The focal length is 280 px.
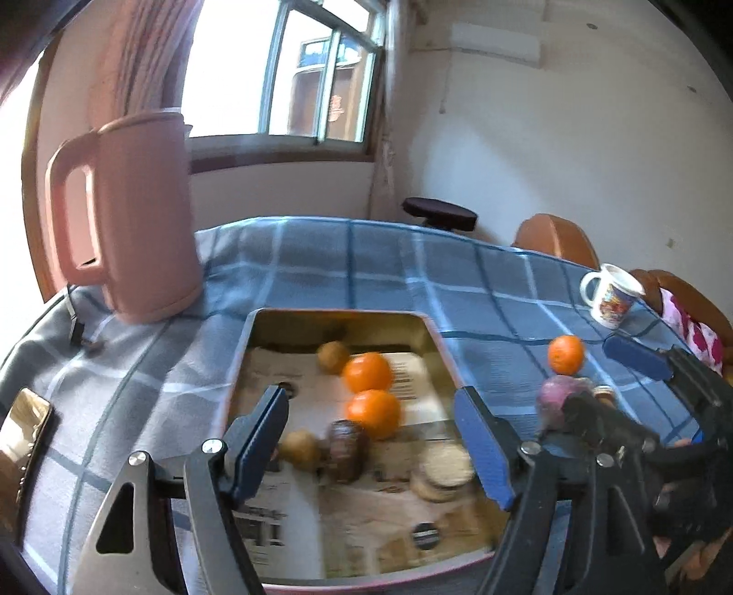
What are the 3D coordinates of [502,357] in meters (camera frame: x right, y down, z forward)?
(0.145, 0.046, 0.279)

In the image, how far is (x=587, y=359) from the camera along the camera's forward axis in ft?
0.95

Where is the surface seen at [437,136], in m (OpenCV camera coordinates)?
(0.618, -1.629, 2.127)

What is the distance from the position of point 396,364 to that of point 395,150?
8.706 feet

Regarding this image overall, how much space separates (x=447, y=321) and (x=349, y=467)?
0.712 feet

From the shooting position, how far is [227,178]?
40.23 inches

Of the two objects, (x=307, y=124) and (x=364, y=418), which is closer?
(x=364, y=418)

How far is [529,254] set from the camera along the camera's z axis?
1.480ft

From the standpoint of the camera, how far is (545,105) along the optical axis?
60.58 inches

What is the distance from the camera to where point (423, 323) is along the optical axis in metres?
0.24

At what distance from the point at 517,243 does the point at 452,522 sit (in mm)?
2155

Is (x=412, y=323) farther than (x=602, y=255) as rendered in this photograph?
No

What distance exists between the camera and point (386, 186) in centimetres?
229.0

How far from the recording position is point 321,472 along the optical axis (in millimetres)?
157

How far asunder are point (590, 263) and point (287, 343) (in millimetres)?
1450

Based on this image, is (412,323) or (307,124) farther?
(307,124)

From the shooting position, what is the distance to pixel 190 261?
28.3 cm
